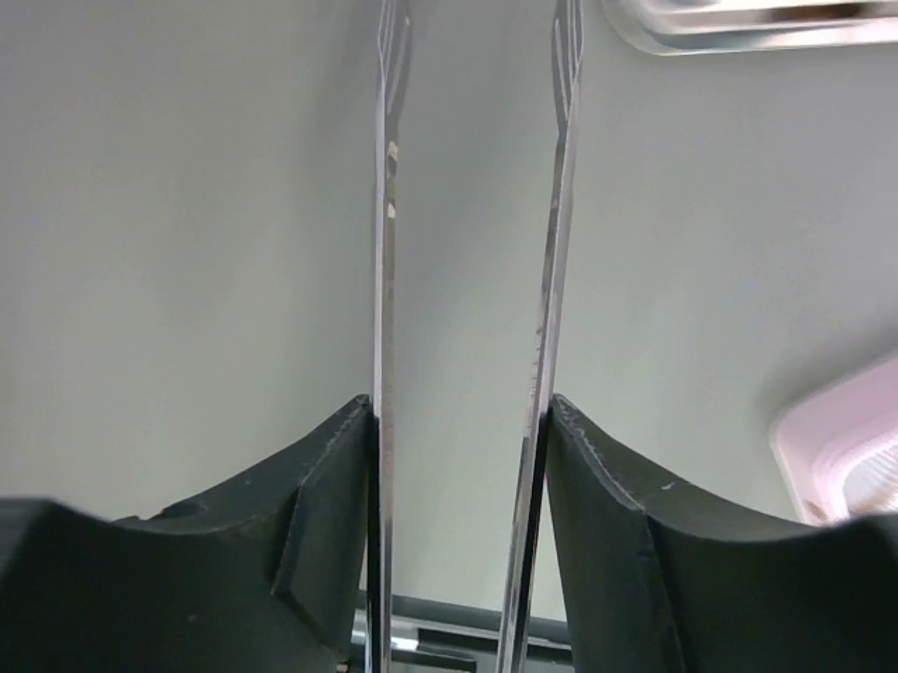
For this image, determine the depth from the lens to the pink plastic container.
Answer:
Roughly 30.0 centimeters.
